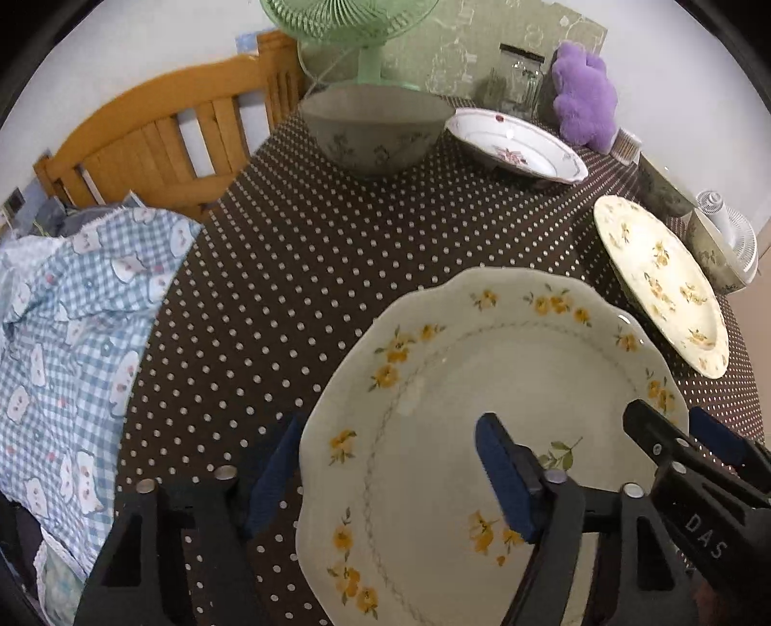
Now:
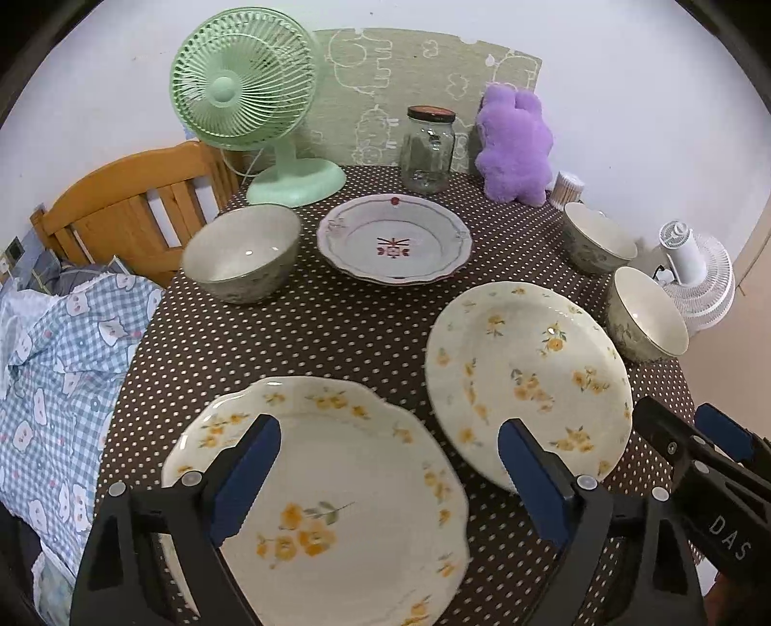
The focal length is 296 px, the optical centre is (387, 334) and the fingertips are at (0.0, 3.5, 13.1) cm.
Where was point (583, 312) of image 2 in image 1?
[676, 238]
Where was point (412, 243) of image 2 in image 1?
[524, 156]
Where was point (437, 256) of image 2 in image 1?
[552, 171]
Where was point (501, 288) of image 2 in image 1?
[622, 202]
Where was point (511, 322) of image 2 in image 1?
[632, 233]
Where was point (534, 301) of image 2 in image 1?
[645, 219]
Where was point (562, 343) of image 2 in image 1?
[666, 260]
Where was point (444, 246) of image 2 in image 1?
[555, 164]
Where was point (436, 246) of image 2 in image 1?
[547, 163]
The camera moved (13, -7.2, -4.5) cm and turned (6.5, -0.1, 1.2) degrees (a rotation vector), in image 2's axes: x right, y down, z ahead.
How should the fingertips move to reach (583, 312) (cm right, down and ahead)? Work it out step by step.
In image 1: (676, 238)
Lens distortion: too large to triangulate
Depth ≈ 25.8 cm
Right of the camera ≈ 20.3 cm
Down from the camera ≈ -2.3 cm
From the fingertips = (right, down, depth) − fingertips = (20.3, -2.3, 25.8) − (0.0, 3.5, 13.1) = (20.3, -5.8, 12.7) cm
Between the fingers? no
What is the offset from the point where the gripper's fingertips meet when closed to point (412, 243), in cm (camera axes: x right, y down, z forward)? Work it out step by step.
In image 1: (524, 156)
Lens distortion: too large to triangulate
Depth ≈ 34.5 cm
Right of the camera ≈ 3.0 cm
Down from the camera ≈ -11.0 cm
From the fingertips = (right, down, depth) − fingertips = (3.0, -11.0, 34.5) − (0.0, 3.5, 13.1) = (3.0, -14.5, 21.4) cm
Between the fingers? no
